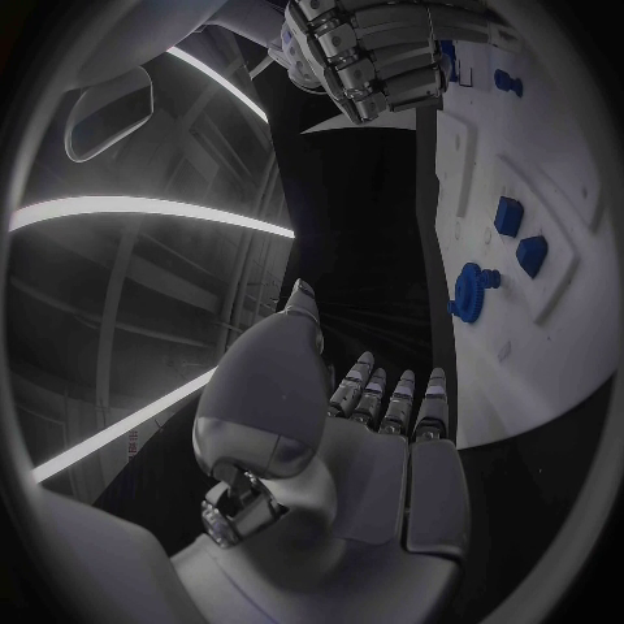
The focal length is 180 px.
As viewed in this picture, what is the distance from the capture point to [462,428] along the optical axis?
142 millimetres

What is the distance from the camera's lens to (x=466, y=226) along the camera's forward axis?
0.162 meters

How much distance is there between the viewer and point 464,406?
146 mm
